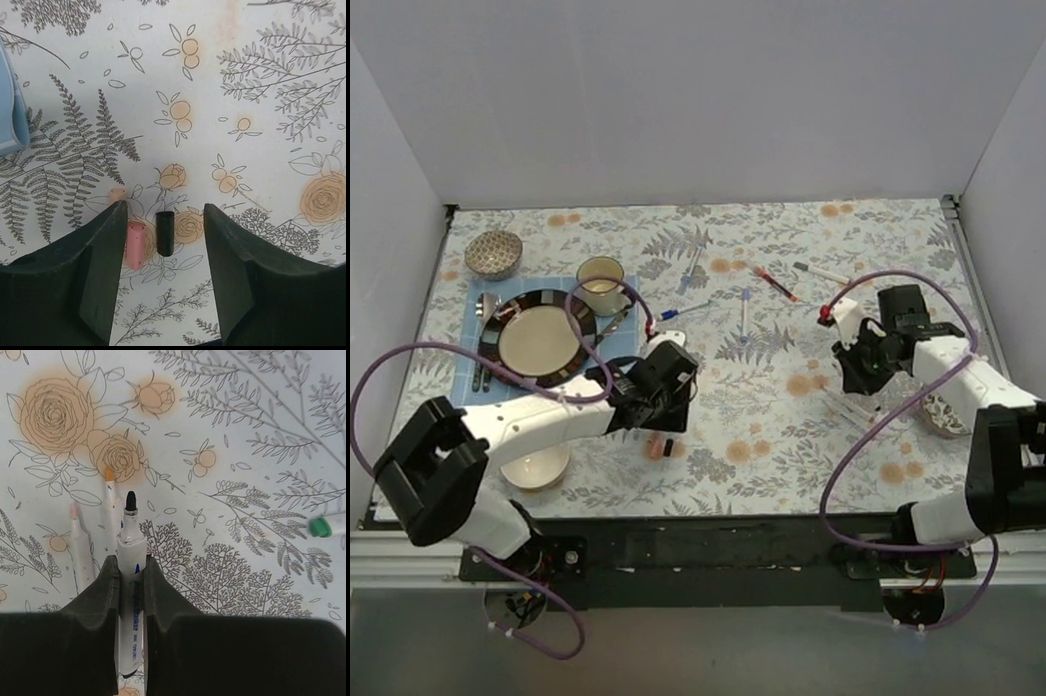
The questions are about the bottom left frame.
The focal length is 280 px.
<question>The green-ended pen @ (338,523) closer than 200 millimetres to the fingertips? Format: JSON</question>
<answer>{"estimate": true}</answer>
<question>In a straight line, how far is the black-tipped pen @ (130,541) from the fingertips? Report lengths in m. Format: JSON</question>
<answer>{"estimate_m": 0.033}</answer>
